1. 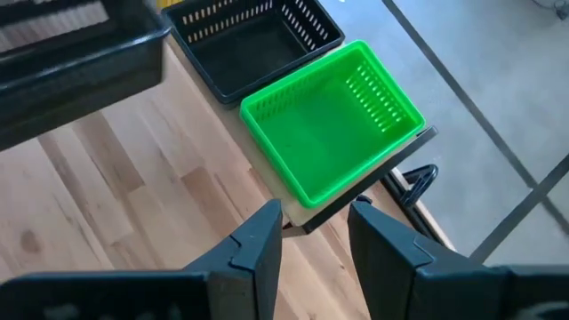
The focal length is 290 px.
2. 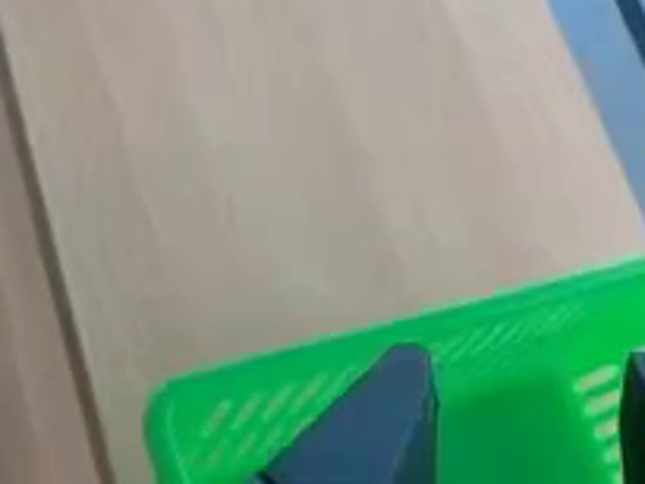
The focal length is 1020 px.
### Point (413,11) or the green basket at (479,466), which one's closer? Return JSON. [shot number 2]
{"answer": "green basket at (479,466)"}

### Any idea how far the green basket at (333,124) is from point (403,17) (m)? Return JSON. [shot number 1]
{"answer_m": 1.787}

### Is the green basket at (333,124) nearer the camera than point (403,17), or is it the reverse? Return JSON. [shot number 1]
{"answer": "green basket at (333,124)"}

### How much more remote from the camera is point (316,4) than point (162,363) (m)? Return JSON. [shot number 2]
{"answer_m": 0.071}

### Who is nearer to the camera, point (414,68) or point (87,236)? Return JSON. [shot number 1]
{"answer": "point (87,236)"}

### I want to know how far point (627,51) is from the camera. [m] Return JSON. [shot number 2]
{"answer_m": 1.941}

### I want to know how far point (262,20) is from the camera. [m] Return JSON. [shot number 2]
{"answer_m": 0.314}

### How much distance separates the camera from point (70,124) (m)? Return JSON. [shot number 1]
{"answer_m": 0.420}

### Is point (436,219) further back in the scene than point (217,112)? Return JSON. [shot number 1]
{"answer": true}

